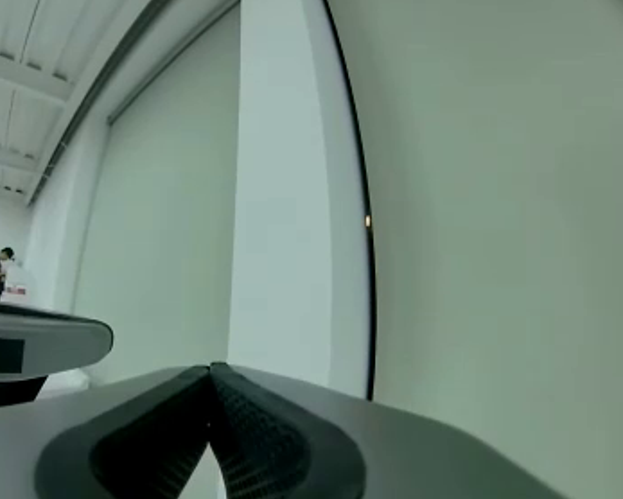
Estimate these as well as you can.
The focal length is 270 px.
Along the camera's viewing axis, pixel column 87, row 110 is 151.1cm out.
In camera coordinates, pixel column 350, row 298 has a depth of 48.6cm.
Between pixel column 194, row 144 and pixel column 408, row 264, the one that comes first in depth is pixel column 408, row 264.
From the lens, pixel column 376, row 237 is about 53.8cm away.
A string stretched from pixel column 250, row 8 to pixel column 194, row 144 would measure 50.7cm.
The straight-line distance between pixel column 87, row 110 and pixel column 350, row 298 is 241.1cm.
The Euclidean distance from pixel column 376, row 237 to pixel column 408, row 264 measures 7.8cm.
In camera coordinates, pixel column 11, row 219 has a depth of 268.5cm.
